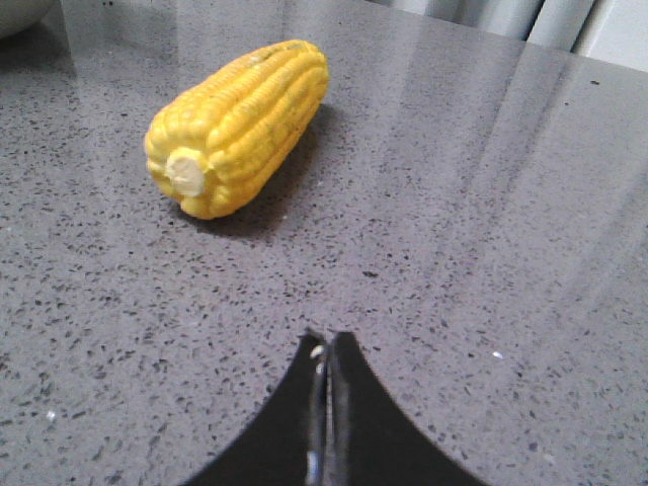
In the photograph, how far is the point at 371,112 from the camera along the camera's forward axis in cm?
34.2

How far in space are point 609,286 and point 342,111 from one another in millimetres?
190

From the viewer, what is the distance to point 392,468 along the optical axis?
64 mm

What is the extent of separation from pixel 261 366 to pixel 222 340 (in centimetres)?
1.6

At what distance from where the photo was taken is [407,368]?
17.2 centimetres

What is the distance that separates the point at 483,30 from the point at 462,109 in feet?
0.910

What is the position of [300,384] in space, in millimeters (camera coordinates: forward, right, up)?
(85, -5, -26)

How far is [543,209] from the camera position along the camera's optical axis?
28.0 centimetres

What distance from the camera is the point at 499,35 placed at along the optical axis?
595 mm

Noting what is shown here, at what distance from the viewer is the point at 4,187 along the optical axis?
0.206 m

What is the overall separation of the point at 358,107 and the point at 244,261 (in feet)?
0.605

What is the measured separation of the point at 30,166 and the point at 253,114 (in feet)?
0.344

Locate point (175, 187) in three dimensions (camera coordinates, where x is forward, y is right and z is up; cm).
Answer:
(19.5, -6.0, 1.8)

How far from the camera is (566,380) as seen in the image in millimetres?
181

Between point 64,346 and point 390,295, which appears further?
point 390,295

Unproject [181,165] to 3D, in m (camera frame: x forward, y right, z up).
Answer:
(0.189, -0.056, 0.026)

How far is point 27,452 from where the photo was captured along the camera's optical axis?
0.127m

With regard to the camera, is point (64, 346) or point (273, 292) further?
point (273, 292)

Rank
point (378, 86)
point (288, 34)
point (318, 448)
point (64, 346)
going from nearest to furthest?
point (318, 448)
point (64, 346)
point (378, 86)
point (288, 34)

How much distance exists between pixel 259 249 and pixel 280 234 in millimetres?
15

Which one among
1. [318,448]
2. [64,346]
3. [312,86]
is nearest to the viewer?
[318,448]

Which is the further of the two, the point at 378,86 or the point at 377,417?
the point at 378,86

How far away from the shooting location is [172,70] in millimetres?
335
